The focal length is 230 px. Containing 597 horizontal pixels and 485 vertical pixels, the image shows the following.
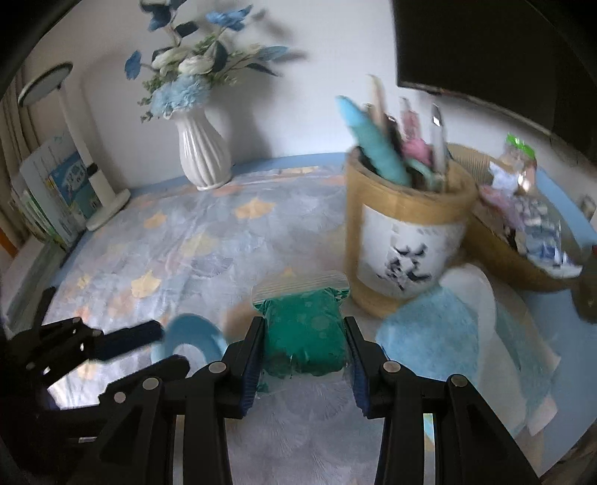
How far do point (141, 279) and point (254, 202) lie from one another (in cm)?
19.9

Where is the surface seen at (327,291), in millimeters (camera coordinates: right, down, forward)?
(14, 15, 123)

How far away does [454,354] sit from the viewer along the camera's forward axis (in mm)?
106

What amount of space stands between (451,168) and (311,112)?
0.34 m

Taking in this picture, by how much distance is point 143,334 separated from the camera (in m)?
0.11

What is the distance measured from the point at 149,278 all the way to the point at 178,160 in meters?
0.34

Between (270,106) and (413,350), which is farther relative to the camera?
(270,106)

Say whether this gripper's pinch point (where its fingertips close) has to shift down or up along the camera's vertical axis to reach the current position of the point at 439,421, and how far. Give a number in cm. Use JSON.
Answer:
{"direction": "down", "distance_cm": 2.1}

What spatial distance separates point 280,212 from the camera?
1.003 feet

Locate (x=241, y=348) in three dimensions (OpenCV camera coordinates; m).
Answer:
(-0.026, 0.037, 0.091)

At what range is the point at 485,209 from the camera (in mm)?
183

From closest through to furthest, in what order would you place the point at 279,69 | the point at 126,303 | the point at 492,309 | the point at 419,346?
the point at 492,309, the point at 419,346, the point at 126,303, the point at 279,69

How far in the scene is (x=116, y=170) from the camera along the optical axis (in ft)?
1.47

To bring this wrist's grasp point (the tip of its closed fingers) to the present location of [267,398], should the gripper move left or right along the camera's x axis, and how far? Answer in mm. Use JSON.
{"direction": "left", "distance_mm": 28}

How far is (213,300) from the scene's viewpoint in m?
0.22

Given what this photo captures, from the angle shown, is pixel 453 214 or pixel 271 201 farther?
pixel 271 201

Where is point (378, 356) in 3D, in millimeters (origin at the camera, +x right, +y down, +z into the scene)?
(31, 38, 83)

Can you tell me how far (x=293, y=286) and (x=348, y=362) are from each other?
55 mm

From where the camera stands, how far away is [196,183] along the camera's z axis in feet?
1.23

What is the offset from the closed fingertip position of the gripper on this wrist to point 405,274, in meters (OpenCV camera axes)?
(0.068, -0.029, 0.013)

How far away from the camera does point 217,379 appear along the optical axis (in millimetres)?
69

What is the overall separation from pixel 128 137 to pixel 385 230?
61.3cm

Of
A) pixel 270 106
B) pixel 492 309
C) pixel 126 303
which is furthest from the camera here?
pixel 270 106

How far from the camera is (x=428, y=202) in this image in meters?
0.10

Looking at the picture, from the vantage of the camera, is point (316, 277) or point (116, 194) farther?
point (116, 194)

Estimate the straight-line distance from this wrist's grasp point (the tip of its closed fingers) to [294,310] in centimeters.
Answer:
2.3

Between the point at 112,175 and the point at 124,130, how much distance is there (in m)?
0.16
